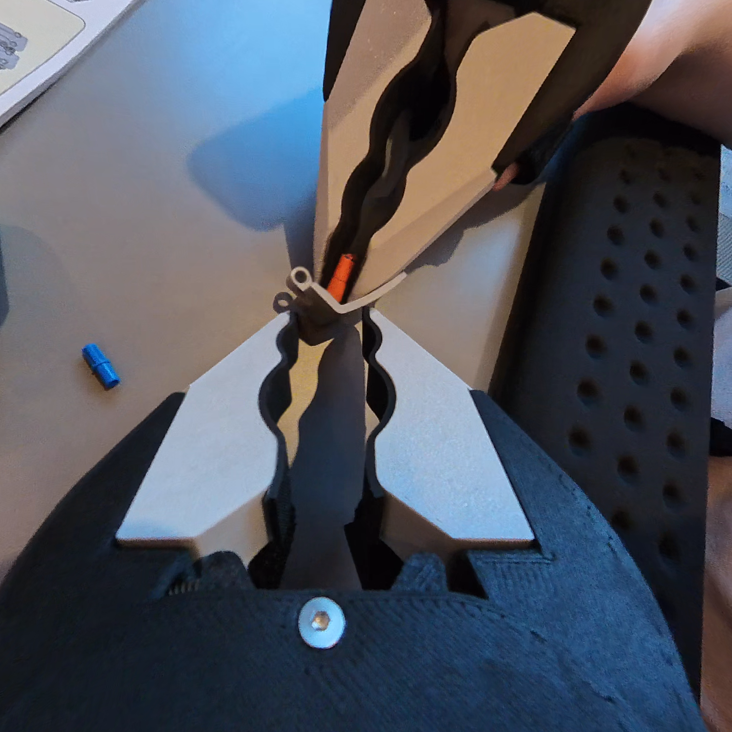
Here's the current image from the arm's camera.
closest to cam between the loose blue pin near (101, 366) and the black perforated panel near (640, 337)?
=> The loose blue pin.
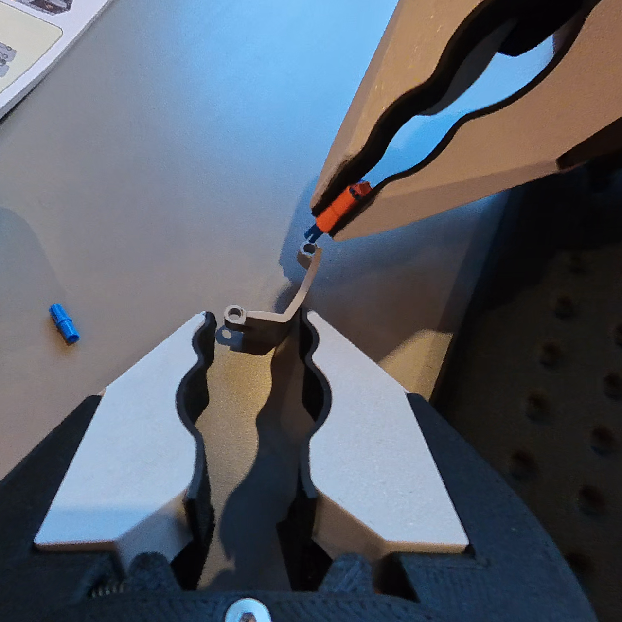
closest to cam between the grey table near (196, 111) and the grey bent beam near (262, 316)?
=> The grey bent beam.
